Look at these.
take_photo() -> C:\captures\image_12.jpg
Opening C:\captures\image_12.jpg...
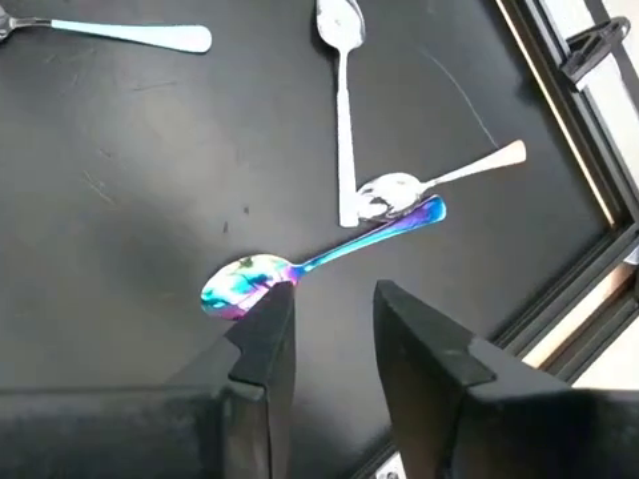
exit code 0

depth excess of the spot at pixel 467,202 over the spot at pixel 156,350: 84 mm
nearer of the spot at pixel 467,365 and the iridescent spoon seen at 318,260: the spot at pixel 467,365
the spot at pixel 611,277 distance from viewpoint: 413 mm
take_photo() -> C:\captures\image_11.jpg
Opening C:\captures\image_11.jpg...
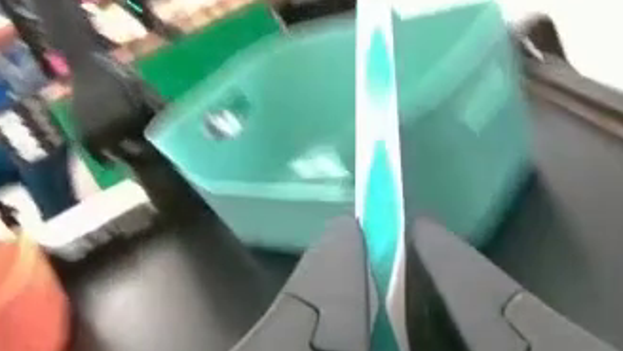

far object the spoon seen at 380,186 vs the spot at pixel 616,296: the spot at pixel 616,296
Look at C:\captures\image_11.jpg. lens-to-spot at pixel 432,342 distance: 80 mm
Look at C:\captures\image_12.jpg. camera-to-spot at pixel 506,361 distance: 69 mm
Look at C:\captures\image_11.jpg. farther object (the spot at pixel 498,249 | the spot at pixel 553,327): the spot at pixel 498,249
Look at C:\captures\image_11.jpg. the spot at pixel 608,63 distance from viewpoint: 2183 mm
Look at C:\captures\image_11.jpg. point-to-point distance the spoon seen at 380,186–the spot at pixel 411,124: 238 mm
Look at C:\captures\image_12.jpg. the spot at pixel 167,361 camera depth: 284 mm
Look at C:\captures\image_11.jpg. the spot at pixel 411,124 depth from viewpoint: 338 mm
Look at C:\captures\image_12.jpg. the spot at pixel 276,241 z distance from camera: 309 mm
